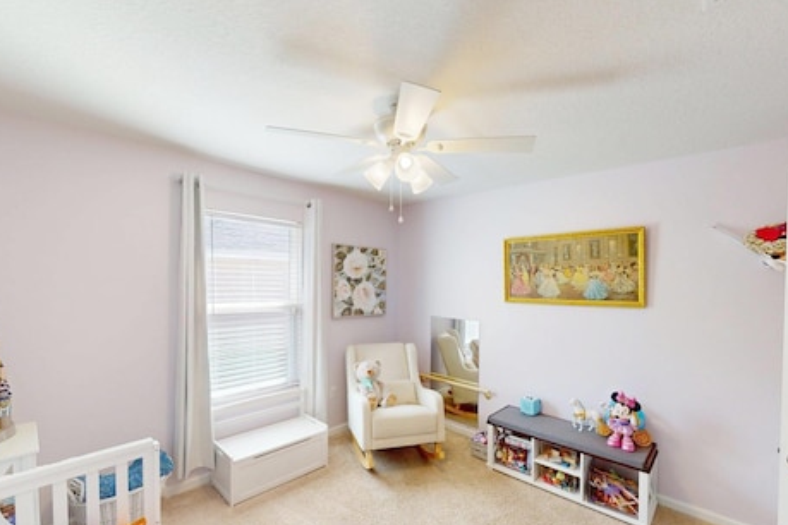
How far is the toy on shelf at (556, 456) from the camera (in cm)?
246.5
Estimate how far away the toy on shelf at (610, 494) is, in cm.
224.2
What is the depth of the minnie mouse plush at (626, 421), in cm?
230.6
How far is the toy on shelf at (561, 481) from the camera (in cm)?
243.8
